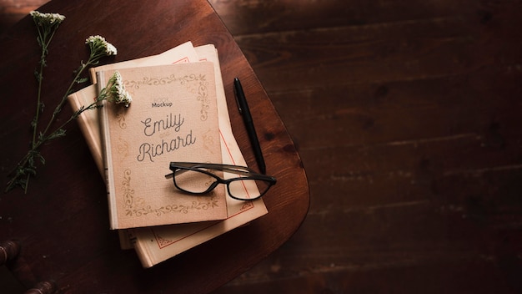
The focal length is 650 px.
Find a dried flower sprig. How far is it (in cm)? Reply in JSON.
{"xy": [56, 133], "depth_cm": 87.5}
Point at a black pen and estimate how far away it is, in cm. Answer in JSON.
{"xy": [248, 124], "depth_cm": 90.3}
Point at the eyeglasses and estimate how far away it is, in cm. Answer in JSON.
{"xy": [212, 179], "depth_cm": 85.9}
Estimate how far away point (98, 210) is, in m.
0.899
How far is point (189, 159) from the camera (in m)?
0.860
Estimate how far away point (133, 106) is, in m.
0.858
